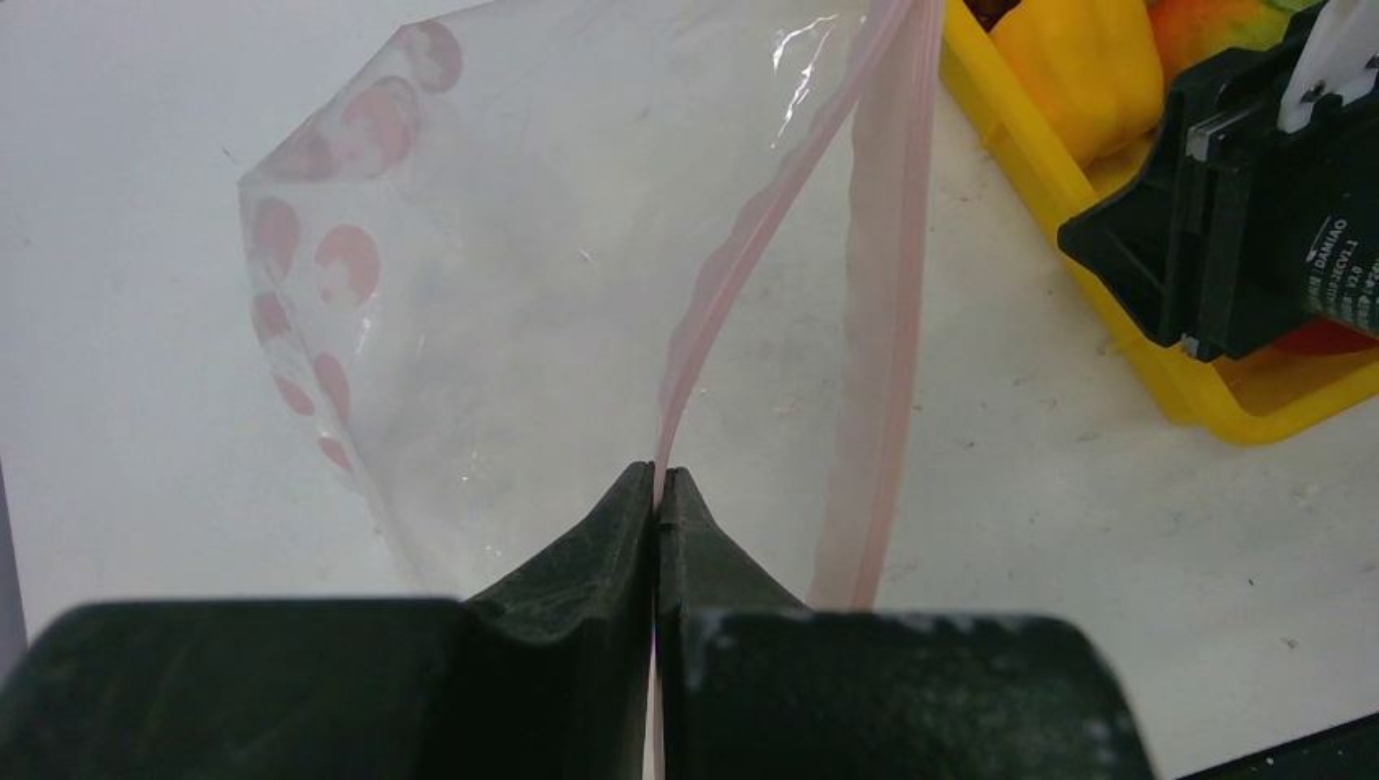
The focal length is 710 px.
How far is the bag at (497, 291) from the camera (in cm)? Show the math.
Physical size ≈ 39.3 cm
Endpoints: (253, 284), (918, 304)
Size in the image = sqrt((918 - 253)^2 + (304 - 284)^2) = 665 px
Distance from the camera = focal length * physical size / size in the image = 710 * 39.3 / 665 = 42.0 cm
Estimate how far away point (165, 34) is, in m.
0.475
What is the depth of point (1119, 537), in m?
0.337
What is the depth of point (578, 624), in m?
0.065
